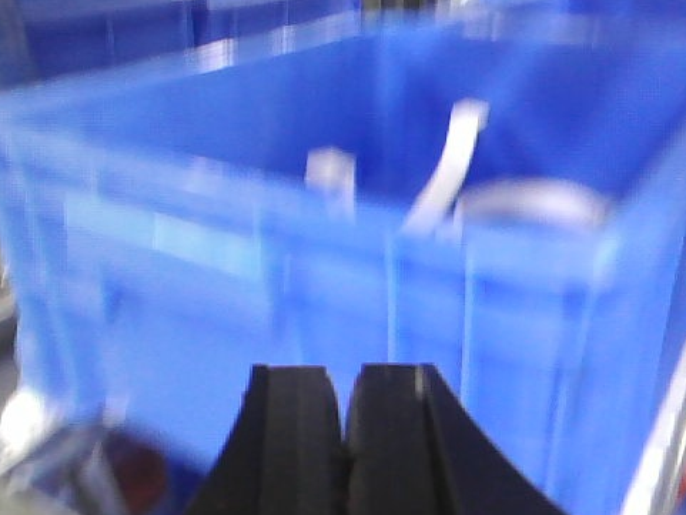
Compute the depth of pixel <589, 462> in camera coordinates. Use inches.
10.7 in
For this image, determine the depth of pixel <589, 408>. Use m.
0.250 m
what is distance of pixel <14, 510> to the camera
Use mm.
353 mm
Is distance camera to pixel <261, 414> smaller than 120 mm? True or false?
true
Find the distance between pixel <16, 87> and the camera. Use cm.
48.9 cm
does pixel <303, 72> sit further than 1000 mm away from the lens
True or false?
false
